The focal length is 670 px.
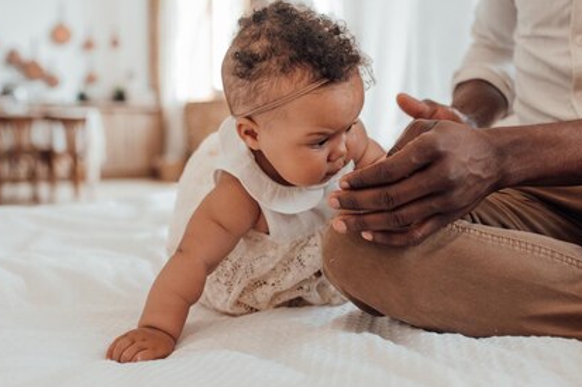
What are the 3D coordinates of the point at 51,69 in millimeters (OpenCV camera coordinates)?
(-2422, -1261, 6916)

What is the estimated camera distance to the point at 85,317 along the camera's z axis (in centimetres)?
105

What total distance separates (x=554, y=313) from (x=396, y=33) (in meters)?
1.51

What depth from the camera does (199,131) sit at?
306 centimetres

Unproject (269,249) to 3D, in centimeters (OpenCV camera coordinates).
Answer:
(-3, 9, 105)

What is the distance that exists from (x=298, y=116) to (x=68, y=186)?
5.80 meters

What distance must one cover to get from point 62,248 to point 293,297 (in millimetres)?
655

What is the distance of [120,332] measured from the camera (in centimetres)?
97

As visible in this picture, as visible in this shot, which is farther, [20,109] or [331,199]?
[20,109]

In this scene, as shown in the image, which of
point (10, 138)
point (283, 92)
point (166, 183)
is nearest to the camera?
point (283, 92)

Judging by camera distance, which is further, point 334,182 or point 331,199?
point 334,182

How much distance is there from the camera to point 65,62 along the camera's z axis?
698cm

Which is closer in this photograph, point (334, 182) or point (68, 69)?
point (334, 182)

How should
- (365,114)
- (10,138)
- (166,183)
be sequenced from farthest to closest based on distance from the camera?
(166,183), (10,138), (365,114)

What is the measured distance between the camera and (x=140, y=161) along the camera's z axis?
712 centimetres

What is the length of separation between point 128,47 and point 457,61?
5.87 m

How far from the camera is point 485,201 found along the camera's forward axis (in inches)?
38.5

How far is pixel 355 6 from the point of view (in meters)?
2.29

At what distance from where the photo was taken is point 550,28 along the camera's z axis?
4.01ft

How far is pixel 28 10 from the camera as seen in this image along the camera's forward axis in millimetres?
6754

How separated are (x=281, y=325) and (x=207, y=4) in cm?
591

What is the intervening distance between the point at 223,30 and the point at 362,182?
5671 millimetres

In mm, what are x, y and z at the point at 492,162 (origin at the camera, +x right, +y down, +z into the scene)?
(229, -35, 751)
